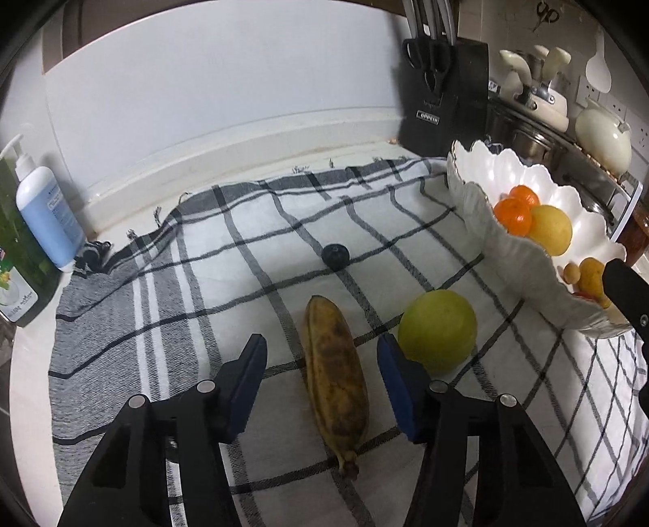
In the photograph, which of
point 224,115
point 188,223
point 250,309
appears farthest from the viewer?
point 224,115

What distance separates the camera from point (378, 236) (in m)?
0.216

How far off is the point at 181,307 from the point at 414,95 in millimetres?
426

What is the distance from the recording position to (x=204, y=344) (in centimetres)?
14.8

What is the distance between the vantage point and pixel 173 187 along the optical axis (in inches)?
10.42

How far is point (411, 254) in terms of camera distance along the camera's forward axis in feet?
0.666

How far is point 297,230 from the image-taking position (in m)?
0.219

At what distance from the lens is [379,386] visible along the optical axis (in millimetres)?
133

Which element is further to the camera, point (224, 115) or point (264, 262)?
point (224, 115)

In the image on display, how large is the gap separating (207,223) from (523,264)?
0.274 m

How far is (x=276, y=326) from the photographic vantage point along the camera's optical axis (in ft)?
0.520

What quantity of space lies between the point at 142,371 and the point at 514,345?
0.893 ft

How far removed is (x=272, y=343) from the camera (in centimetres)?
15.1

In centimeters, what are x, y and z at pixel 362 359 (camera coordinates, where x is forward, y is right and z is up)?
(14.5, 2.5, -5.1)

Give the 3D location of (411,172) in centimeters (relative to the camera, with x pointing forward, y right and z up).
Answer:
(29.3, 11.7, 13.5)

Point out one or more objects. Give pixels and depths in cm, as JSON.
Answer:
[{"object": "brown-spotted yellow banana", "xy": [337, 385], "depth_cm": 11.1}, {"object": "black-and-white checked cloth", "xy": [203, 264], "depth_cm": 19.4}]

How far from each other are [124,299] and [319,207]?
20.6cm
